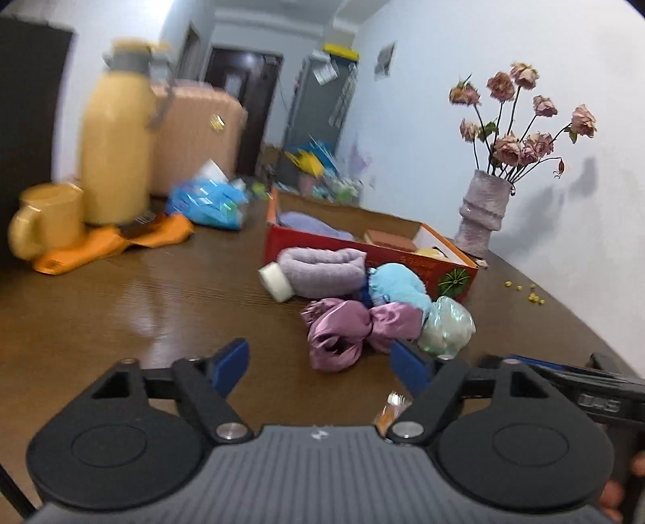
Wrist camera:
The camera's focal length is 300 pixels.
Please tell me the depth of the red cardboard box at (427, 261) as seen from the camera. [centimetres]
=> The depth is 41.3 centimetres.
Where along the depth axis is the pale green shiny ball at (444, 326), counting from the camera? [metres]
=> That's 0.309 metres.
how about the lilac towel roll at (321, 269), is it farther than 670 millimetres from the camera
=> no
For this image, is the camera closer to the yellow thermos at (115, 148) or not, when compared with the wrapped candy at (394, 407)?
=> no
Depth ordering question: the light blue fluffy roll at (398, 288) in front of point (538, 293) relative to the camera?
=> yes
